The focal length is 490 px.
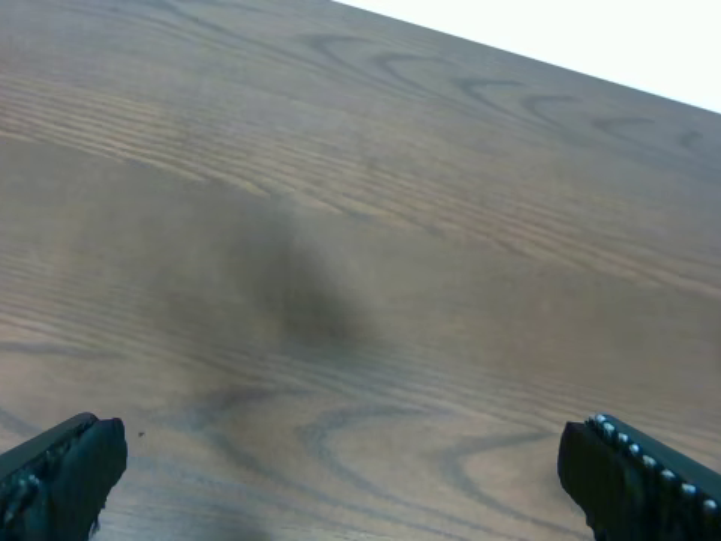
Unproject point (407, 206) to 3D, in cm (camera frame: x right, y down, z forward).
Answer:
(4.8, -6.6, 50.7)

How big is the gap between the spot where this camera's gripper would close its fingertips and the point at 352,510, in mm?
296

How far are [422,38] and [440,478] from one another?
549mm

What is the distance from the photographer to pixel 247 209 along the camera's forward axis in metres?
0.458

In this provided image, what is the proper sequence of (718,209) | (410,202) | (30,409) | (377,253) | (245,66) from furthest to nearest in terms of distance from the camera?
1. (718,209)
2. (245,66)
3. (410,202)
4. (377,253)
5. (30,409)

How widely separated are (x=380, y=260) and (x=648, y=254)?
32.2 centimetres

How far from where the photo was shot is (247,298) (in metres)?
0.415

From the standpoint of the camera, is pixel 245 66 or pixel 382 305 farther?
pixel 245 66

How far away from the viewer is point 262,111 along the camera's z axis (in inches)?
20.54

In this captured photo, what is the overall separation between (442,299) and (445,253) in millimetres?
53

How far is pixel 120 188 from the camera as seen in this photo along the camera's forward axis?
435 millimetres

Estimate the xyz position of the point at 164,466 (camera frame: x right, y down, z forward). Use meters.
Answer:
(-0.138, 0.138, 0.338)

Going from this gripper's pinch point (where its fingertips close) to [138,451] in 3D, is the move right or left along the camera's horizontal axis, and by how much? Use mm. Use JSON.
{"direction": "left", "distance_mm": 153}

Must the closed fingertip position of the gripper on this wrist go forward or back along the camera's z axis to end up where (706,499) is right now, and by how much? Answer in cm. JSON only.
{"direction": "back", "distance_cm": 3.0}

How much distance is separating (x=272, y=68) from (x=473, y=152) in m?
0.252

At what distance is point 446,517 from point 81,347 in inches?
12.01

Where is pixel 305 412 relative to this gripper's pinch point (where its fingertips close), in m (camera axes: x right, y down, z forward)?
(-0.039, 0.077, 0.285)

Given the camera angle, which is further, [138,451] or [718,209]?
[718,209]

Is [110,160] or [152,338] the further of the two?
[110,160]

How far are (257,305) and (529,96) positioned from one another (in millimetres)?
469

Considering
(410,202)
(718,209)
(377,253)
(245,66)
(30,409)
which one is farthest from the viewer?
(718,209)

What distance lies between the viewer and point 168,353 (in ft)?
1.235

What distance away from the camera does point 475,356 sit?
0.442 meters

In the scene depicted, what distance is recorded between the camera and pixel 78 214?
41.3 centimetres

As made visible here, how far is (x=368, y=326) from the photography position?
0.431 meters

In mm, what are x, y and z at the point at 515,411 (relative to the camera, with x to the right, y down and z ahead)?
(134, 122, 426)

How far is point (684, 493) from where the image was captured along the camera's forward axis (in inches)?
2.71
